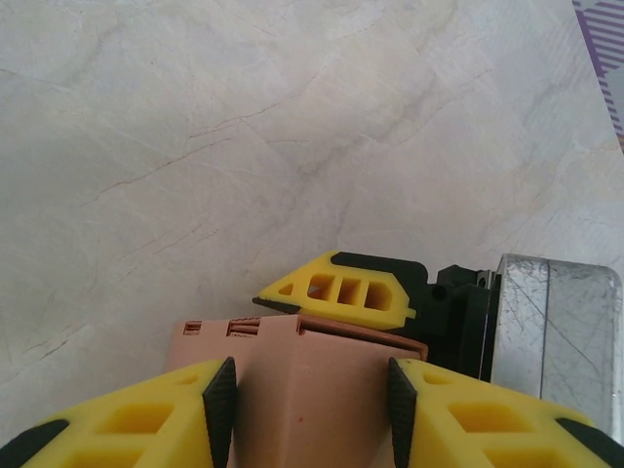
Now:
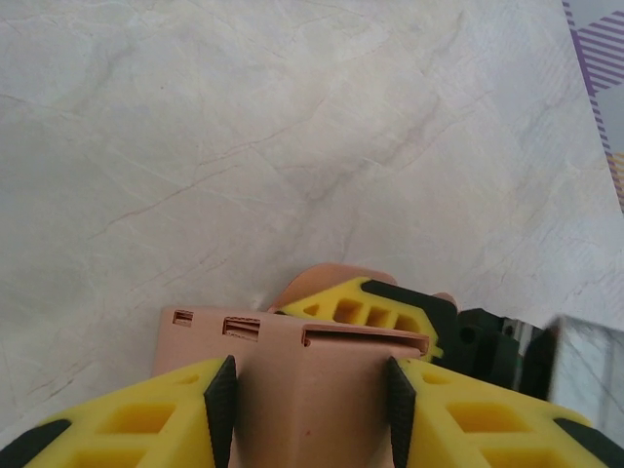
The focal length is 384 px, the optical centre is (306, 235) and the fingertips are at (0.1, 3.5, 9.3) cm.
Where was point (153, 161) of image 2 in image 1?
[144, 133]
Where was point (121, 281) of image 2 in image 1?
[113, 247]
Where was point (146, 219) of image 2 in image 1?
[138, 189]
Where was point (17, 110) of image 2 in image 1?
[10, 82]
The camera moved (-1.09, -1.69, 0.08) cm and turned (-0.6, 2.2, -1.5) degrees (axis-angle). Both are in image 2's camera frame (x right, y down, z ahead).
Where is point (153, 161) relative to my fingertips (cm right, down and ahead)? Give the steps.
Same point in image 1: (144, 133)
Lens distortion: small
With the camera's turn undone = (144, 133) rotated by (0.6, -2.2, 1.5) degrees = (129, 122)
Disparity in y = 122 − 161 = -39 px
Pixels from centre = 122 − 235 = -113 px
Depth = (focal length × move down − pixels from centre × move ahead) ÷ disparity = (384 × (-1.69) − (-113) × 0.08) ÷ (-39) = (-648.96 − (-9.04)) ÷ (-39) = -639.92 ÷ (-39) = 16.4 cm
Right of the camera = (x − centre x) × depth ÷ focal length = (153 − 306) × 16.4 ÷ 384 = -6.5 cm
Down from the camera = (y − centre y) × depth ÷ focal length = (161 − 235) × 16.4 ÷ 384 = -3.2 cm
From the fingertips = (right, down, depth) − fingertips = (-6.5, -3.2, 16.4) − (0.1, 3.5, 9.3) = (-6.6, -6.7, 7.1) cm
Between the fingers? no
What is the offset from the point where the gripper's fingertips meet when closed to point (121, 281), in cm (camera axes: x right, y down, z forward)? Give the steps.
Same point in image 1: (113, 247)
Lens distortion: small
With the camera's turn undone = (113, 247) rotated by (0.6, -2.2, 1.5) degrees = (94, 238)
Disparity in y = 238 − 281 = -43 px
Pixels from centre = 238 − 235 = 3 px
Depth = (focal length × move down − pixels from centre × move ahead) ÷ disparity = (384 × (-1.69) − 3 × 0.08) ÷ (-43) = (-648.96 − 0.24) ÷ (-43) = -649.2 ÷ (-43) = 15.1 cm
Right of the camera = (x − centre x) × depth ÷ focal length = (121 − 306) × 15.1 ÷ 384 = -7.3 cm
Down from the camera = (y − centre y) × depth ÷ focal length = (281 − 235) × 15.1 ÷ 384 = 1.8 cm
From the fingertips = (right, down, depth) − fingertips = (-7.3, 1.8, 15.1) − (0.1, 3.5, 9.3) = (-7.4, -1.7, 5.8) cm
Between the fingers? no
